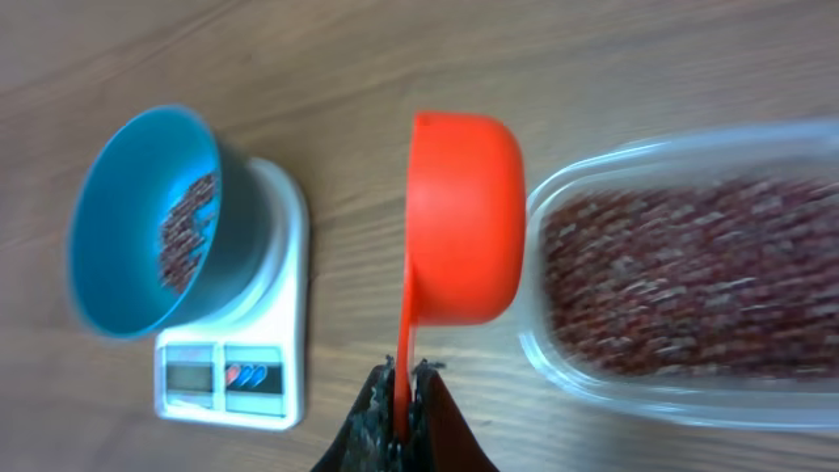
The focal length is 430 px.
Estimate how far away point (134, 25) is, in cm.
57.1
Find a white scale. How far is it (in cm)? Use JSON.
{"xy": [228, 358], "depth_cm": 34.4}
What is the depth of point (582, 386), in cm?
18.6
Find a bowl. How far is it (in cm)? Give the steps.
Location: (164, 150)
Opposite edges: (83, 316), (234, 151)
Apparent span = √((234 - 83)² + (316 - 151)²) = 224 px
True span ≈ 16.4 cm
Depth = focal length · true span / apparent span = 430 · 16.4 / 224 = 31.5 cm
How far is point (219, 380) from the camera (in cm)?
34.6
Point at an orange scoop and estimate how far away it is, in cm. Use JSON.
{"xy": [464, 220], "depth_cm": 9.7}
